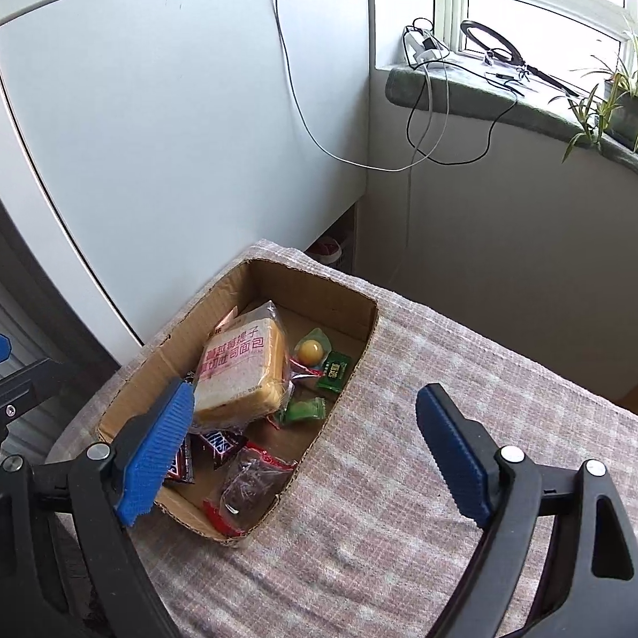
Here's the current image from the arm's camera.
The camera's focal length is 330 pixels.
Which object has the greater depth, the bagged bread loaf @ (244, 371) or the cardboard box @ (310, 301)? My answer is the cardboard box.
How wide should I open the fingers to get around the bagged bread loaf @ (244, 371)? Just about 85 millimeters.
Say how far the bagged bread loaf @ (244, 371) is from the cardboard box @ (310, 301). That's roughly 130 millimeters.
